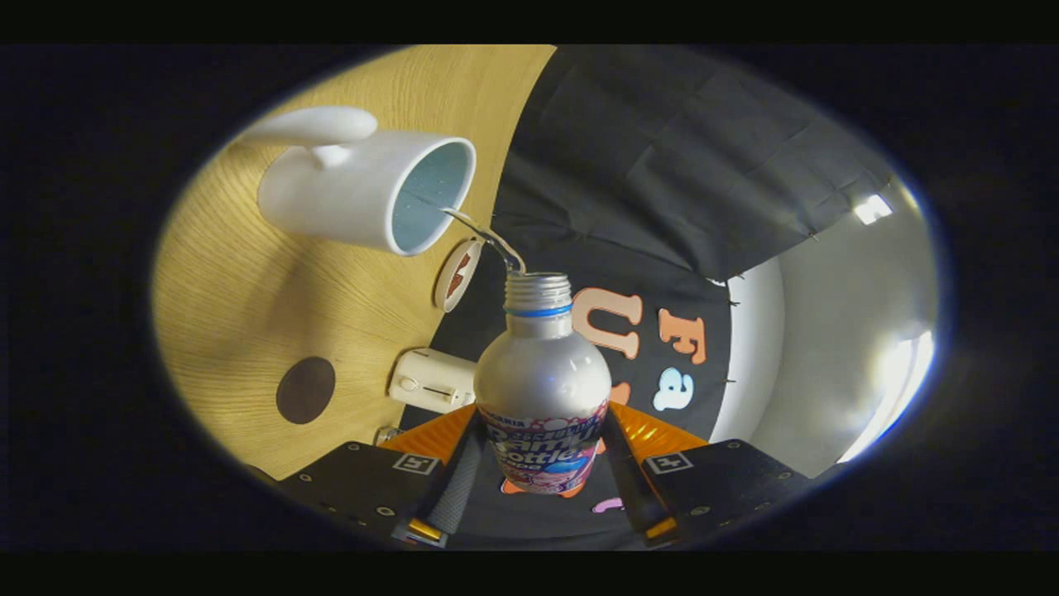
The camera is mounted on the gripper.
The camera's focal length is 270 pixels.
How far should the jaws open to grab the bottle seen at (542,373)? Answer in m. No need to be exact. Approximately 0.06 metres
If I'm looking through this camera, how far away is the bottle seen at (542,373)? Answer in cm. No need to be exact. Approximately 10 centimetres
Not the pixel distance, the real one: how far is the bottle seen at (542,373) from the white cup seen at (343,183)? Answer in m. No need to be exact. Approximately 0.11 metres
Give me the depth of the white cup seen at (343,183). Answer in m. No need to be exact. Approximately 0.07 metres
